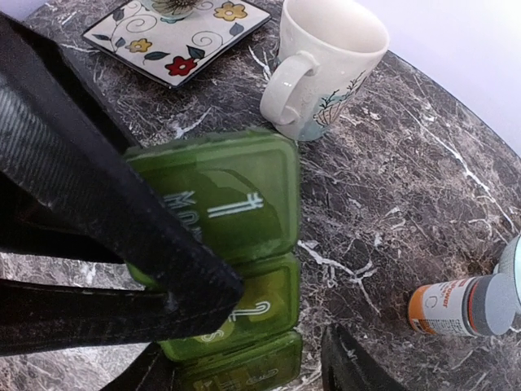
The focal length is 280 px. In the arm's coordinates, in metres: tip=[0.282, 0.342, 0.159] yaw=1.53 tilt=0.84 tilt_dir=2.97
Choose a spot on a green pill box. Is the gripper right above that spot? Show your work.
Green pill box: pixel (266, 311)
Spot straight below the gripper: (254, 337)
Gap right in the picture ~ 0.000 m
Gap up in the picture ~ 0.011 m
Picture right, in the arm's axes = (cos(yaw), sin(yaw)) = (cos(1.53), sin(1.53)) = (0.041, 0.999)
Picture up, in the arm's axes = (-sin(yaw), cos(yaw)) = (-0.999, 0.041)
Move = gap right * picture right + gap up * picture up = 0.000 * (0.041, 0.999) + 0.011 * (-0.999, 0.041) = (-0.011, 0.000) m
Goal = tip + move = (0.282, 0.342) + (-0.011, 0.000) = (0.271, 0.342) m
Length of the move = sqrt((-0.011)**2 + 0.000**2) = 0.011 m
Lined up (within 0.02 m)? 0.011 < 0.02, so yes
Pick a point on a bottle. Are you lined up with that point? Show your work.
Bottle: pixel (475, 305)
Spot straight below the gripper: (254, 337)
Gap right in the picture ~ 0.179 m
Gap up in the picture ~ -0.008 m, after correcting for the viewing angle (in raw pixels, the point is above the landing spot)
Picture right, in the arm's axes = (cos(yaw), sin(yaw)) = (cos(1.53), sin(1.53)) = (0.041, 0.999)
Picture up, in the arm's axes = (-sin(yaw), cos(yaw)) = (-0.999, 0.041)
Move = gap right * picture right + gap up * picture up = 0.179 * (0.041, 0.999) + (-0.008) * (-0.999, 0.041) = (0.015, 0.178) m
Goal = tip + move = (0.282, 0.342) + (0.015, 0.178) = (0.297, 0.520) m
Length of the move = sqrt(0.015**2 + 0.178**2) = 0.179 m
Lined up (within 0.02 m)? 0.179 >= 0.02, so no
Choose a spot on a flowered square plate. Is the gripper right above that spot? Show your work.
Flowered square plate: pixel (165, 49)
Spot straight below the gripper: (254, 337)
Gap right in the picture ~ -0.097 m
Gap up in the picture ~ 0.310 m
Picture right, in the arm's axes = (cos(yaw), sin(yaw)) = (cos(1.53), sin(1.53)) = (0.041, 0.999)
Picture up, in the arm's axes = (-sin(yaw), cos(yaw)) = (-0.999, 0.041)
Move = gap right * picture right + gap up * picture up = -0.097 * (0.041, 0.999) + 0.310 * (-0.999, 0.041) = (-0.314, -0.084) m
Goal = tip + move = (0.282, 0.342) + (-0.314, -0.084) = (-0.032, 0.258) m
Length of the move = sqrt((-0.314)**2 + (-0.084)**2) = 0.325 m
Lined up (within 0.02 m)? 0.325 >= 0.02, so no
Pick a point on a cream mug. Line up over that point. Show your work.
Cream mug: pixel (324, 81)
Spot straight below the gripper: (254, 337)
Gap right in the picture ~ 0.062 m
Gap up in the picture ~ 0.172 m
Picture right, in the arm's axes = (cos(yaw), sin(yaw)) = (cos(1.53), sin(1.53)) = (0.041, 0.999)
Picture up, in the arm's axes = (-sin(yaw), cos(yaw)) = (-0.999, 0.041)
Move = gap right * picture right + gap up * picture up = 0.062 * (0.041, 0.999) + 0.172 * (-0.999, 0.041) = (-0.169, 0.069) m
Goal = tip + move = (0.282, 0.342) + (-0.169, 0.069) = (0.113, 0.411) m
Length of the move = sqrt((-0.169)**2 + 0.069**2) = 0.183 m
Lined up before the move (within 0.02 m)? 0.183 >= 0.02, so no
